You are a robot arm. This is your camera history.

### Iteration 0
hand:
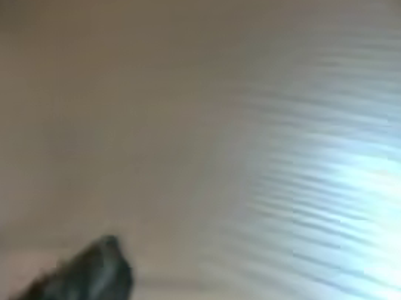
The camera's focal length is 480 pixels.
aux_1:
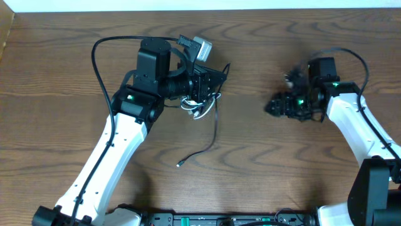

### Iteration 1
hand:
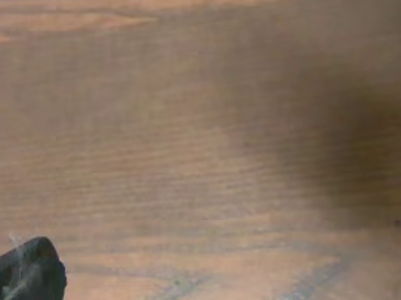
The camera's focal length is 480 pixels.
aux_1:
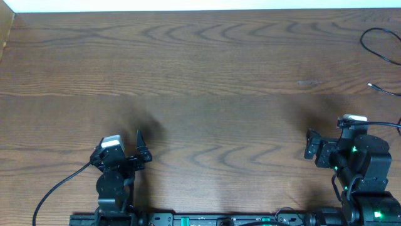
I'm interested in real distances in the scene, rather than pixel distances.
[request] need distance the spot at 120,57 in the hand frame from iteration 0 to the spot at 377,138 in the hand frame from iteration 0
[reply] About 12cm, straight-line.
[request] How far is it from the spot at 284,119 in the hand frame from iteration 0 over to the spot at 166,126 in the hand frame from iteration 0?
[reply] Somewhere around 6cm.
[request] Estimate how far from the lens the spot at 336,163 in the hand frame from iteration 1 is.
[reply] Maybe 29cm.
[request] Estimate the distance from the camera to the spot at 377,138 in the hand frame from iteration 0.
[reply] About 16cm.
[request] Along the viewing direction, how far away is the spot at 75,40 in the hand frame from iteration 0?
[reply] The spot at 75,40 in the hand frame from iteration 0 sits about 24cm away.
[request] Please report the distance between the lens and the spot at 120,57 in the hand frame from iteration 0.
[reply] 23cm.
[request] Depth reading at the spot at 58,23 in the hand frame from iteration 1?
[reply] Around 37cm.
